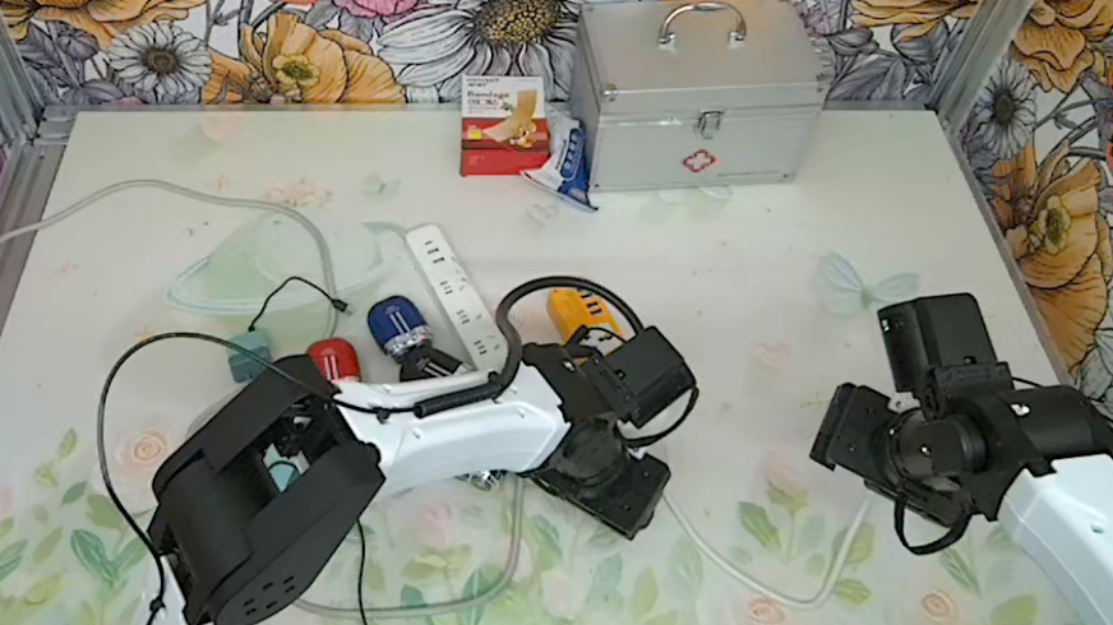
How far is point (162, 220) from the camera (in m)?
1.137
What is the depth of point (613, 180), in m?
1.156
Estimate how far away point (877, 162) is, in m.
1.189
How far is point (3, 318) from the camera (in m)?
1.039
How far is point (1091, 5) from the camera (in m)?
1.007
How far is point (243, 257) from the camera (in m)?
1.095
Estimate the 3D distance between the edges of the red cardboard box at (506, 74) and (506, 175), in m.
0.145
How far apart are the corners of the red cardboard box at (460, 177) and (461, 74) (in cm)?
14.1
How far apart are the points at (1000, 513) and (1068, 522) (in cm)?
5.1
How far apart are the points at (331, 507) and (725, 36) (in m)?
0.782
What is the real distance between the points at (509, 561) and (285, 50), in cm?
66.5
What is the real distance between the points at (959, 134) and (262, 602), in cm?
110.9
